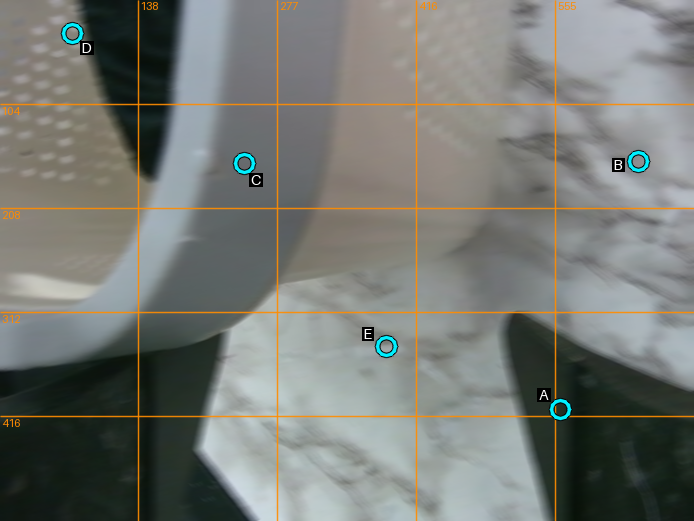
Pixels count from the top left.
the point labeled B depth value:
19.9 centimetres.
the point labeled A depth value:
10.1 centimetres.
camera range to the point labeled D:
23.9 centimetres.
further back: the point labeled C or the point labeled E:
The point labeled E.
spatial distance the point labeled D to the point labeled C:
22.9 centimetres.
